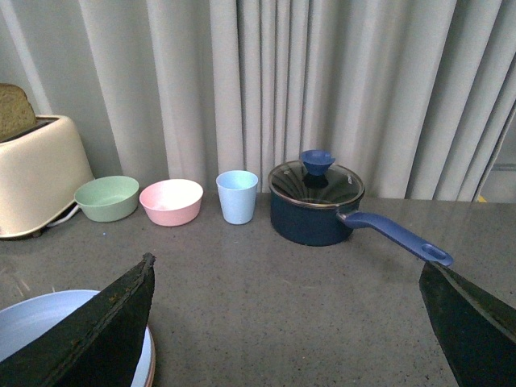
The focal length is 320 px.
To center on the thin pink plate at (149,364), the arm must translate left.
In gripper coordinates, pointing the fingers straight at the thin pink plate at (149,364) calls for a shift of 0.119m to the left and 0.239m down.
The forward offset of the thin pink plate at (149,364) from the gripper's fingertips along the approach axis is 0.119m.
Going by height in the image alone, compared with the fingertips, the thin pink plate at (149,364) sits lower.
